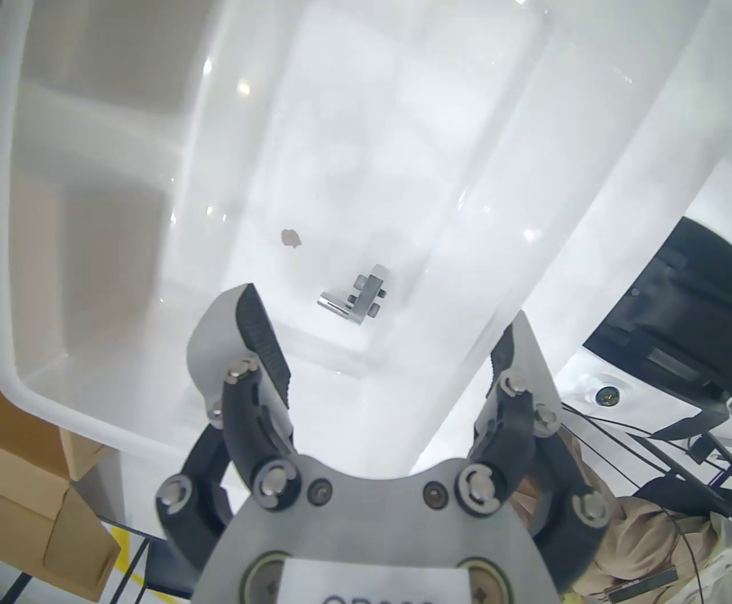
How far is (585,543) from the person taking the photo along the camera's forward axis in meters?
0.055

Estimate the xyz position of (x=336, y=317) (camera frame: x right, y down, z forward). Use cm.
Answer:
(-1.7, 0.9, 20.3)

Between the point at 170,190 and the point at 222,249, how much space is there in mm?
44

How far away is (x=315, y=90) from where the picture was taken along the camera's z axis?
14.7 cm

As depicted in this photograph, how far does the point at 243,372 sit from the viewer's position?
8.5cm

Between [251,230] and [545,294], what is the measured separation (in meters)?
0.210

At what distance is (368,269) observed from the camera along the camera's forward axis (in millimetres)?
189

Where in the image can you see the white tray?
[85, 257]

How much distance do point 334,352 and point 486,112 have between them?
185 millimetres

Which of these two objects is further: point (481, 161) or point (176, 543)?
point (481, 161)

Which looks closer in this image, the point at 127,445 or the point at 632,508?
the point at 127,445

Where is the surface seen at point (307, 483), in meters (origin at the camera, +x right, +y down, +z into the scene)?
(-0.012, 0.040, 0.060)

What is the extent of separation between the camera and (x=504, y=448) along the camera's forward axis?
7.0 cm

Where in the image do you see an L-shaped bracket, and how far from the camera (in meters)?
[354, 299], 0.192 meters

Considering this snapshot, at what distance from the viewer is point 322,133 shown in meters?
0.156

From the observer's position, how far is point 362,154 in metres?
0.160

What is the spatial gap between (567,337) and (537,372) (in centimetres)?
15.4

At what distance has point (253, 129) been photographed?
0.154m

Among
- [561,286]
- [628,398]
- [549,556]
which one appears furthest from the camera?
[628,398]
